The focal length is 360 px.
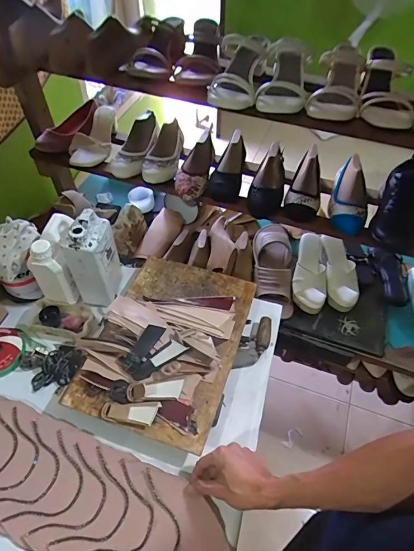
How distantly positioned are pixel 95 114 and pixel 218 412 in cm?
85.8

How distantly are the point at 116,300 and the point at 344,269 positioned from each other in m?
0.634

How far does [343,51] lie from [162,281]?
561mm

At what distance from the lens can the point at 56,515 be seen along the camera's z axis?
1.826 feet

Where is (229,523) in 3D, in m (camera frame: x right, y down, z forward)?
(0.035, 0.385, 0.563)

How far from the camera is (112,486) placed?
0.581 metres

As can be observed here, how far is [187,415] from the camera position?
0.608 meters

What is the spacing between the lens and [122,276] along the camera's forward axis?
0.843 m

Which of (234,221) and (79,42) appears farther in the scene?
(234,221)

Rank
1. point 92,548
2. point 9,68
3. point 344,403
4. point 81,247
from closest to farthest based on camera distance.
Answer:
point 92,548
point 81,247
point 9,68
point 344,403

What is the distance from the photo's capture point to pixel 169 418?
0.605m

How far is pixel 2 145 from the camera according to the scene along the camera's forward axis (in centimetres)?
121.0

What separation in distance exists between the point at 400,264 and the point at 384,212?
0.329 m

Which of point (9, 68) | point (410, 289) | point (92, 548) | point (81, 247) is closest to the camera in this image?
point (92, 548)

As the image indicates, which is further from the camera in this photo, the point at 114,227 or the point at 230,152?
the point at 114,227

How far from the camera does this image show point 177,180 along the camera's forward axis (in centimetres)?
87.2

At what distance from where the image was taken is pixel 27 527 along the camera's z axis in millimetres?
547

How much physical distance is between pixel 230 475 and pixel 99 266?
0.428 m

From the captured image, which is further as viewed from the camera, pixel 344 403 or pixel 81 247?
pixel 344 403

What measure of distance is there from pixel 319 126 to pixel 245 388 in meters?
0.502

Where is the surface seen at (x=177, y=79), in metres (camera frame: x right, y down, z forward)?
(-0.059, -0.386, 0.716)

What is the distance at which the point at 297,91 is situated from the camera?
25.43 inches

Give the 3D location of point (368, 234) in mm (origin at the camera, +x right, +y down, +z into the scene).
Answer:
(352, -89, 791)
